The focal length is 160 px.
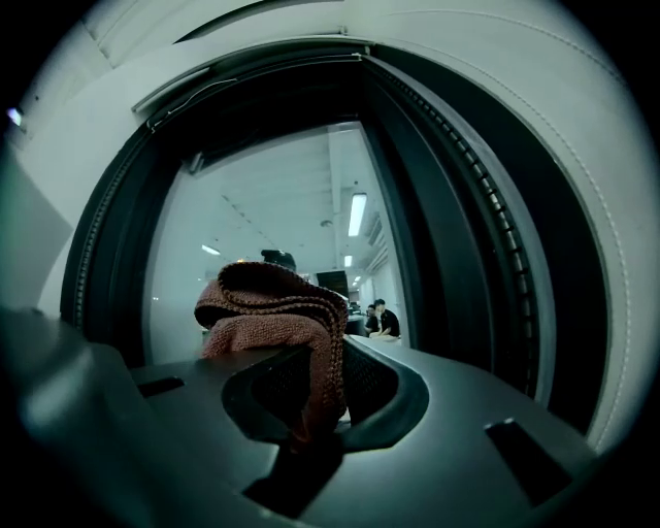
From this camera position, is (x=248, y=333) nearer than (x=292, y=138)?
Yes

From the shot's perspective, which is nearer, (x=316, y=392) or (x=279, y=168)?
(x=316, y=392)

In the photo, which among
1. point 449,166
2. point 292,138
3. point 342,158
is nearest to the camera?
point 449,166

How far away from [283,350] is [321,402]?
50 mm

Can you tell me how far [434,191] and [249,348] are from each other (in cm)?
21.2

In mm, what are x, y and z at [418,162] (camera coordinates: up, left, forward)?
(122, -110, 157)

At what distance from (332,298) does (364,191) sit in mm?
2315

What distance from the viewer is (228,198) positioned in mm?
1983

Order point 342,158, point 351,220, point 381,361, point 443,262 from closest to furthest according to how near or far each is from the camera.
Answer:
point 381,361 → point 443,262 → point 342,158 → point 351,220

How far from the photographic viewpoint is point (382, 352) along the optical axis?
0.243 ft

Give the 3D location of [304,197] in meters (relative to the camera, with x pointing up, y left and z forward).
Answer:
(0.930, 0.354, 2.161)

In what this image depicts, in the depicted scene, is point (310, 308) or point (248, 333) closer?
point (248, 333)

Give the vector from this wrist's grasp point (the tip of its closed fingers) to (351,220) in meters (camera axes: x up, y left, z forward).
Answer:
(0.699, -0.355, 2.281)

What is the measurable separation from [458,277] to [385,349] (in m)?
0.108

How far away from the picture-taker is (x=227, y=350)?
0.072 metres

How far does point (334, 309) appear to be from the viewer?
102mm

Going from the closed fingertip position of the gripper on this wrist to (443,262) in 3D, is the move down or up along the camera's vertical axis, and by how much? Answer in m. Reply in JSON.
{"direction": "up", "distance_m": 0.052}

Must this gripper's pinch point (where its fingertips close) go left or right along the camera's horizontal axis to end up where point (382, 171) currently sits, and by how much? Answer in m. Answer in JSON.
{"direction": "right", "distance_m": 0.115}

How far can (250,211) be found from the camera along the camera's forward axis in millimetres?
2352

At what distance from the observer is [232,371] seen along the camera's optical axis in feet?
0.169

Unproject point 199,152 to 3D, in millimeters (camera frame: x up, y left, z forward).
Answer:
(399, 473, 398)

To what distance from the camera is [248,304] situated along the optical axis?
3.52 inches

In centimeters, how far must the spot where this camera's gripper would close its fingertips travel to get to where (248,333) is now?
5.0

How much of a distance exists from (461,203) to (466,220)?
0.053ft

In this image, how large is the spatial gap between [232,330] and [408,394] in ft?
0.297

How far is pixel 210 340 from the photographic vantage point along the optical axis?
0.072m

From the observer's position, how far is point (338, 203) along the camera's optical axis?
2.229 metres
